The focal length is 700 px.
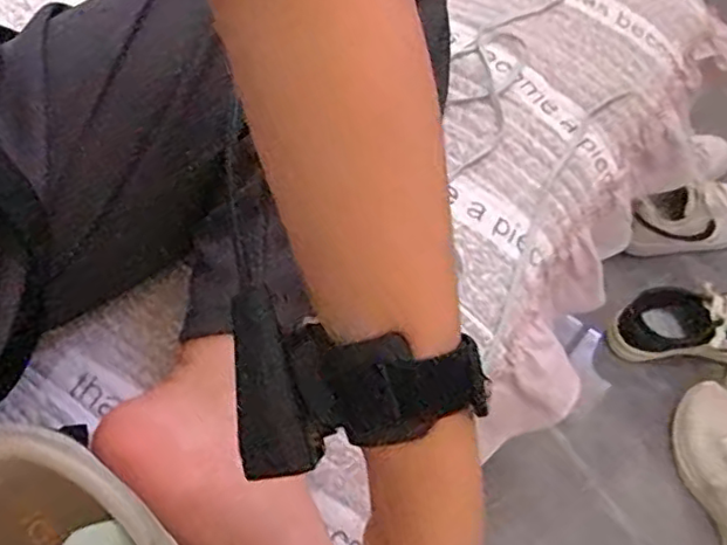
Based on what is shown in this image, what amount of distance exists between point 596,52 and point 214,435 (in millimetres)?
444

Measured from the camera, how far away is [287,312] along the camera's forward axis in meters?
0.268

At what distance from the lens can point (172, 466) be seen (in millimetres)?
349

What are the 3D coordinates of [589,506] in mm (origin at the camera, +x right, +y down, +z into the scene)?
(264, 273, 842)

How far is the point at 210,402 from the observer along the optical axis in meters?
0.375

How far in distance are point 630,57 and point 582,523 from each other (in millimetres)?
526

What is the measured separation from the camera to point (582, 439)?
890 millimetres

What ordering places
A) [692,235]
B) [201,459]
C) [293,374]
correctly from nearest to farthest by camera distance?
[293,374]
[201,459]
[692,235]

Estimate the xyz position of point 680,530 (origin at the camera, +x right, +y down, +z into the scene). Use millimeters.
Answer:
(366, 296, 836)

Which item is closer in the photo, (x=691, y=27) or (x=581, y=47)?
(x=581, y=47)

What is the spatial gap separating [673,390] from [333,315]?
2.639ft

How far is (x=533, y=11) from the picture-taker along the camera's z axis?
0.591 meters

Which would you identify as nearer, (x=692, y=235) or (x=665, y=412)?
(x=665, y=412)

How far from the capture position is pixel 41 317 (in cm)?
36.5

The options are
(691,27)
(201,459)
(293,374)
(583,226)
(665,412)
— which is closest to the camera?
(293,374)

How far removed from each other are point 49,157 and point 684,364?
0.900 metres

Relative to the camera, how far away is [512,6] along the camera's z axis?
1.963 ft

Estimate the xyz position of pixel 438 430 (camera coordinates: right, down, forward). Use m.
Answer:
(0.025, 0.052, 0.234)

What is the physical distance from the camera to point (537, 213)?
1.728 feet

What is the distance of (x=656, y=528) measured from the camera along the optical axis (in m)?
0.833

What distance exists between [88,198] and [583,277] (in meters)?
0.377

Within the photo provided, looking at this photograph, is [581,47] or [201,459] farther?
[581,47]
